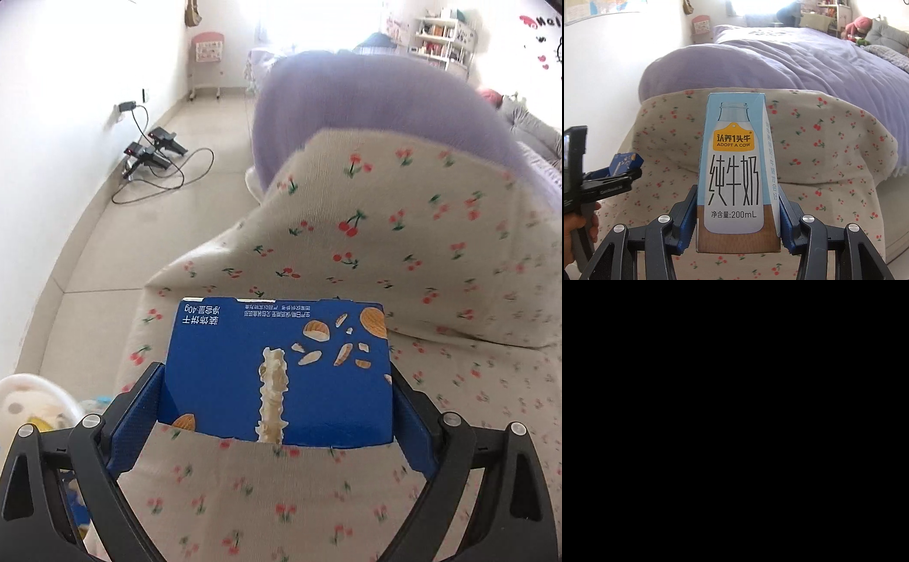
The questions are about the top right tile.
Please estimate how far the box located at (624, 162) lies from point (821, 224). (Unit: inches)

About 11.8 in.

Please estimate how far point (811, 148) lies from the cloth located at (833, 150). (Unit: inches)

About 1.8 in.

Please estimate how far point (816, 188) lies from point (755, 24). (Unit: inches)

About 107.0 in.

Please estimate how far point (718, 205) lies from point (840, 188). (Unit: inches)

About 9.8 in.

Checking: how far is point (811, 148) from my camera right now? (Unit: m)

About 0.213 m.

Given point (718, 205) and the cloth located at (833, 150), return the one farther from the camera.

The cloth located at (833, 150).

